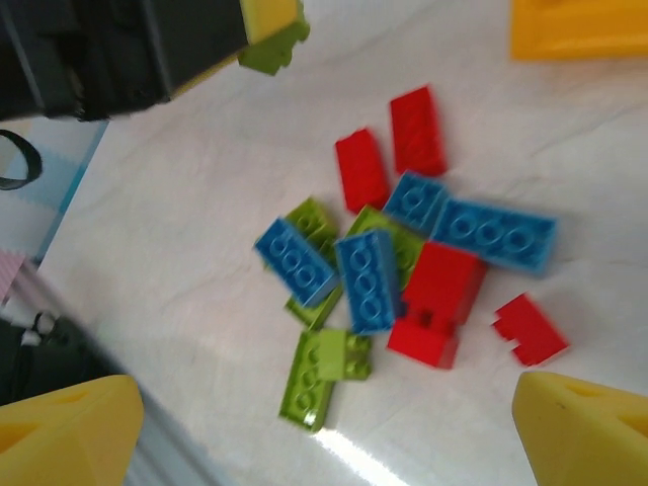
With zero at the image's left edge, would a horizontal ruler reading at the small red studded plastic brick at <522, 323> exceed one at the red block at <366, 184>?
yes

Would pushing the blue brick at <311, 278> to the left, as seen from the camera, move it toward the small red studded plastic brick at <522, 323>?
no

